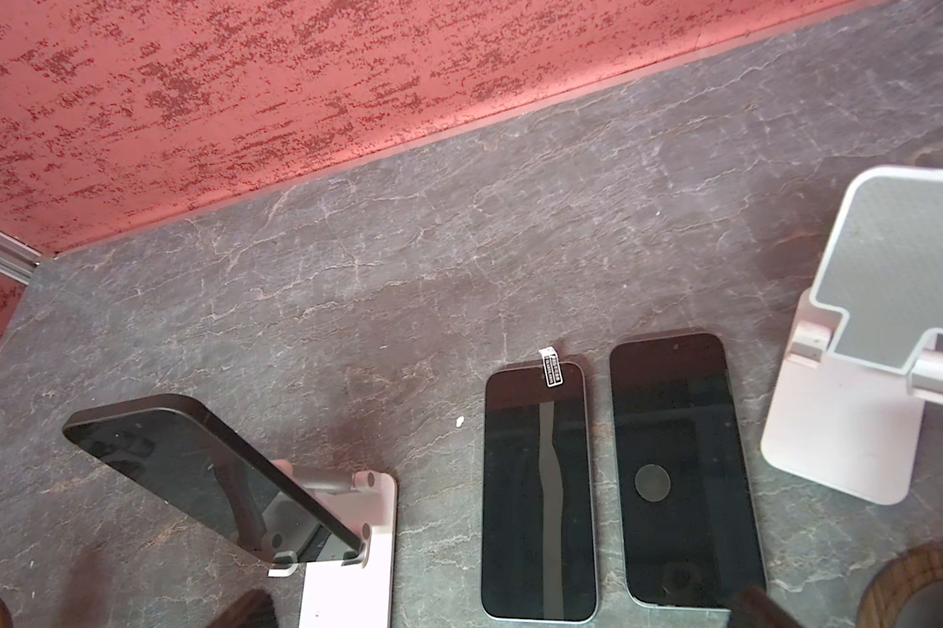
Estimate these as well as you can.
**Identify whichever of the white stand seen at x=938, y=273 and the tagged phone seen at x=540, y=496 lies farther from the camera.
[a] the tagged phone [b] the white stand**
a

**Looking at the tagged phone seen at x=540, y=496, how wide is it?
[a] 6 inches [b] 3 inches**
b

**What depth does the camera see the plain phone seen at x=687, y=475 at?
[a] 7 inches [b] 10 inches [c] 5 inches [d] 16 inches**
b

